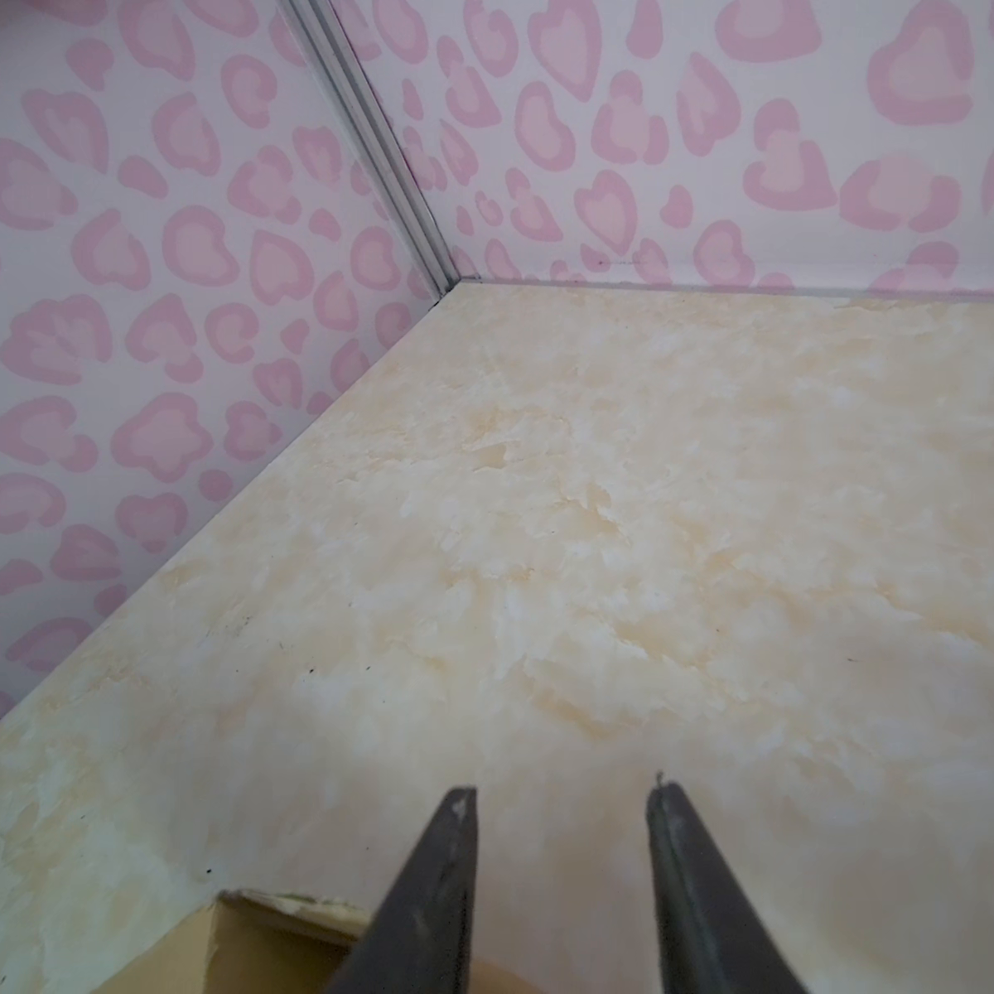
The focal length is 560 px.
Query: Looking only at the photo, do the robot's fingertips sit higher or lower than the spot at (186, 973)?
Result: higher
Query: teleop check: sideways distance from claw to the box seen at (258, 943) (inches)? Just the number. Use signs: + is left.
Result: 2.8
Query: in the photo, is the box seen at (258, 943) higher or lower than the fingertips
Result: lower
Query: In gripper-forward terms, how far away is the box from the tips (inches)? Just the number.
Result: 0.4
